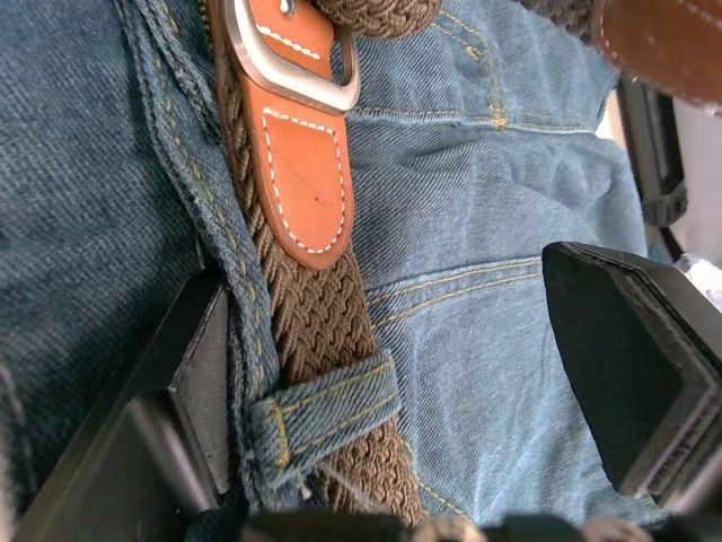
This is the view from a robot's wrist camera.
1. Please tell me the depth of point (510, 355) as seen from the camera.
Depth: 0.173 m.
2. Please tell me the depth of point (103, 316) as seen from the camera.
Depth: 0.079 m.
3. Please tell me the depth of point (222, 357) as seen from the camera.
Depth: 0.077 m.
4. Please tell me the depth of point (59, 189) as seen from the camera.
Depth: 0.075 m.
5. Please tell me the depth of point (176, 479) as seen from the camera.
Depth: 0.066 m.
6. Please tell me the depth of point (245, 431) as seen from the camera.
Depth: 0.080 m.
